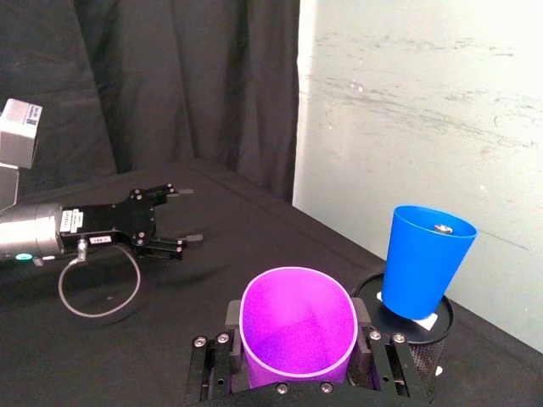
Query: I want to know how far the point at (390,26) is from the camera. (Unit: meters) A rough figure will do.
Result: About 0.69 m.
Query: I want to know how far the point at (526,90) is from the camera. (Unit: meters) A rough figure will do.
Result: About 0.54 m.
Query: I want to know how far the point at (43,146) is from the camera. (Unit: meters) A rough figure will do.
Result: About 0.69 m.
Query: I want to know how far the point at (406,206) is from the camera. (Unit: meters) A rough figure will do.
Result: About 0.29 m.
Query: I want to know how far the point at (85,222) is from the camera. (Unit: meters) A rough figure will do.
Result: About 0.37 m.
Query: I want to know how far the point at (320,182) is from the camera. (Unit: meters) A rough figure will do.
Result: About 1.01 m.
